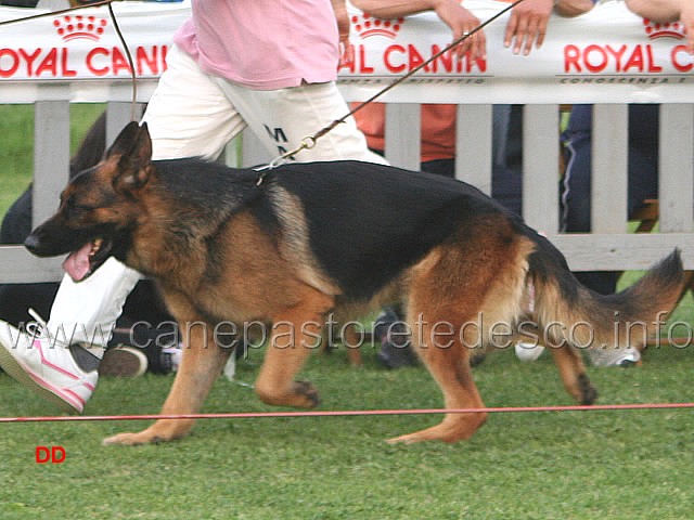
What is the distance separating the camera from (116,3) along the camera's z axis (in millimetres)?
9195

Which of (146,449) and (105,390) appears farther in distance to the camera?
(105,390)

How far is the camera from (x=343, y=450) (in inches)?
252

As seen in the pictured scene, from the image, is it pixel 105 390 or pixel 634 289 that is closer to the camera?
pixel 634 289

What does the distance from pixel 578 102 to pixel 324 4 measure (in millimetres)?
2179

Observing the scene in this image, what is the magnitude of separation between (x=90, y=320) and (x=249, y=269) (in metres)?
1.19

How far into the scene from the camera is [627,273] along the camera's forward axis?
14.2 metres

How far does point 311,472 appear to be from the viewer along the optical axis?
592 centimetres

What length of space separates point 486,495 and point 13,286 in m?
4.28

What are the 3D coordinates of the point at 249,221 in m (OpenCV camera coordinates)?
(-0.32, -0.13, 6.61)

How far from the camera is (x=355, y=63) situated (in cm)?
895

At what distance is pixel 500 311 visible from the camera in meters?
6.66

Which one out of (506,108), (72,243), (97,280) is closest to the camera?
(72,243)

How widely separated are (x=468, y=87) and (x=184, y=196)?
272cm

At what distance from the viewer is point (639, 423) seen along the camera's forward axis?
693 cm

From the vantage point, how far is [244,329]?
6723 millimetres

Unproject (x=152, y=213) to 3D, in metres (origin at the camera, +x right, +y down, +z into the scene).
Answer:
(-0.63, -0.15, 6.51)

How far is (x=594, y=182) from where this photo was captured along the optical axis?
30.2ft

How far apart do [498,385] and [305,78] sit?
202 cm

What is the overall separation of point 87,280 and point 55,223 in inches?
46.9

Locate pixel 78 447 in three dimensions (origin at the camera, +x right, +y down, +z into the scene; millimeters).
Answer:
(-859, 602, 6469)

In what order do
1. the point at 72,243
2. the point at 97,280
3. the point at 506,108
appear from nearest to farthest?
the point at 72,243
the point at 97,280
the point at 506,108
